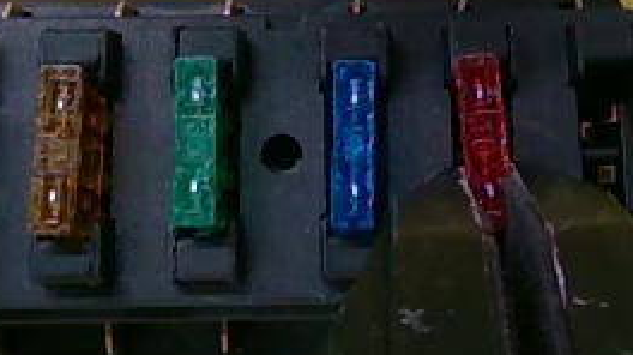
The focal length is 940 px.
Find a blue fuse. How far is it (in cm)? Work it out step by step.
Location: (353, 80)
Edge pixels: (353, 61), (353, 236)
Apparent size = 236 - 61 = 175 px
True size ≈ 2.0 cm
Depth = focal length * true size / apparent size = 940 * 2.0 / 175 = 10.7 cm
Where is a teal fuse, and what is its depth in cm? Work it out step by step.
Location: (205, 130)
Edge pixels: (200, 231), (203, 56)
Apparent size = sqrt((203 - 200)^2 + (231 - 56)^2) = 175 px
True size ≈ 2.0 cm
Depth = focal length * true size / apparent size = 940 * 2.0 / 175 = 10.7 cm
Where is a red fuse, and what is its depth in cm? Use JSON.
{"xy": [478, 70], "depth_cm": 11.1}
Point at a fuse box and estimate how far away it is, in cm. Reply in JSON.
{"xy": [135, 183], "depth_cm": 10.7}
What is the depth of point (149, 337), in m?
0.121
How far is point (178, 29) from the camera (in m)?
0.111
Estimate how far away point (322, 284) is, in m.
0.107
